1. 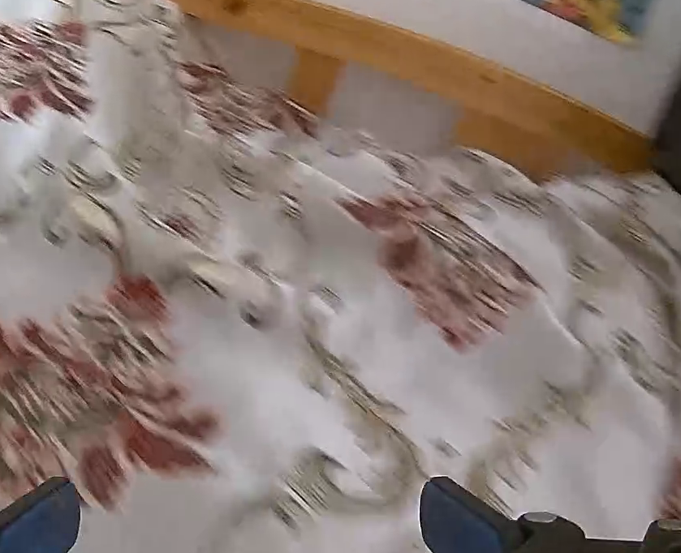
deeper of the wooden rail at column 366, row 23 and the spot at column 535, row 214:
the wooden rail at column 366, row 23
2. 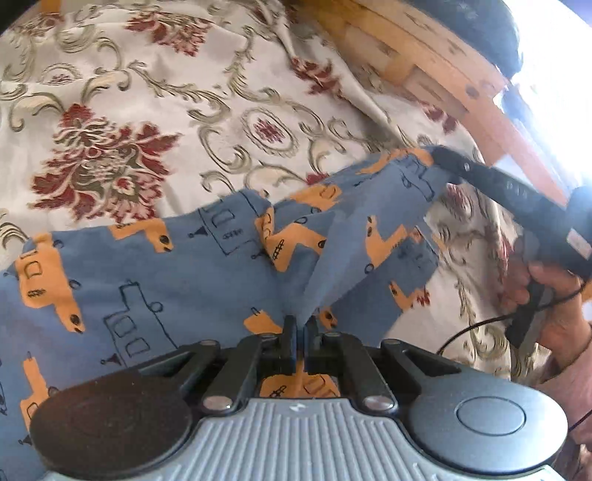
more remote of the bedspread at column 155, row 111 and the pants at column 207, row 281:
the bedspread
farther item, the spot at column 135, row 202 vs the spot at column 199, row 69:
the spot at column 199, row 69
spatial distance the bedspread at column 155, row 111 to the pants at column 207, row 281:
23.1 cm
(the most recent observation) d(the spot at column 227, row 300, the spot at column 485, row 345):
32.7 cm
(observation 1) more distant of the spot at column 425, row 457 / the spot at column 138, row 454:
the spot at column 425, row 457
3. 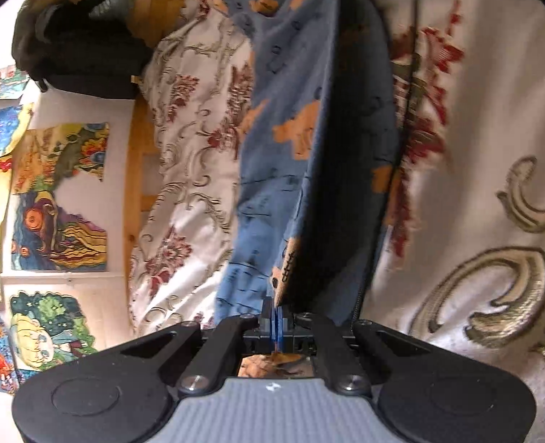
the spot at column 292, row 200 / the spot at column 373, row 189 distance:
8.8 cm
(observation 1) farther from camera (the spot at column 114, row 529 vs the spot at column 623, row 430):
the spot at column 623, row 430
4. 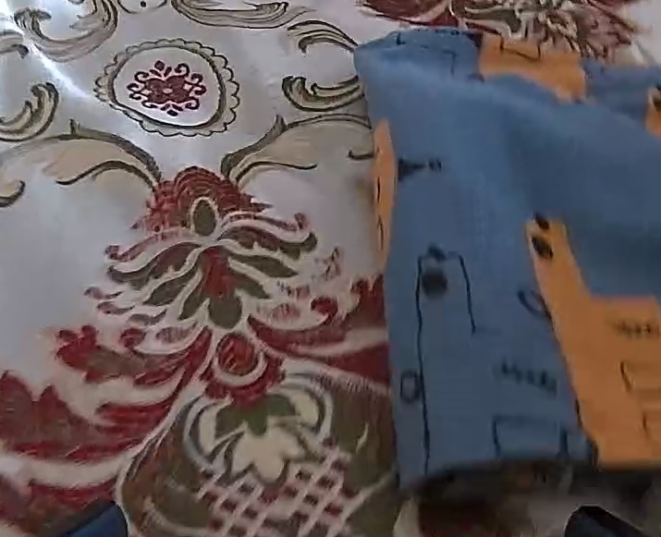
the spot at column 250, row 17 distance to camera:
33.6 cm
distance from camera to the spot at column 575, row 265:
18.0 cm
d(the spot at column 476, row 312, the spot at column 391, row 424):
3.5 cm
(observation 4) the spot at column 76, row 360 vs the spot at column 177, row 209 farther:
the spot at column 177, row 209
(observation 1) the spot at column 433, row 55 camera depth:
61.4 cm
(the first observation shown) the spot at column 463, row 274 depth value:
38.4 cm
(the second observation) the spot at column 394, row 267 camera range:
29.0 cm
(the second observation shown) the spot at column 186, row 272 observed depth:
18.5 cm
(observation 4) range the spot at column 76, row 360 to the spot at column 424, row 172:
11.4 cm
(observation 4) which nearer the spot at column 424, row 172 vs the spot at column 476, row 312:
the spot at column 476, row 312
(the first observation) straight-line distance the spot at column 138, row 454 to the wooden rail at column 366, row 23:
52.0 cm
